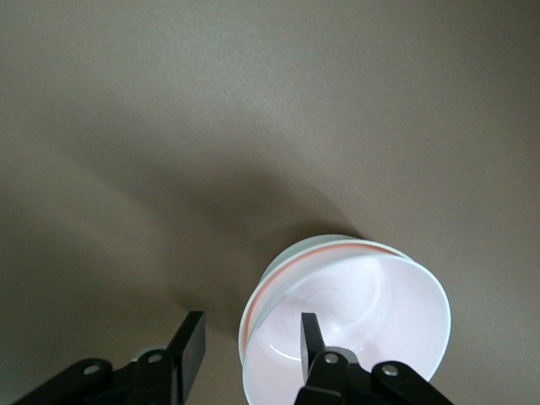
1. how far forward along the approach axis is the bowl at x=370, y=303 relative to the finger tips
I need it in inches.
roughly 2.1 inches
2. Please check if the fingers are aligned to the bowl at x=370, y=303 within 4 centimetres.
no
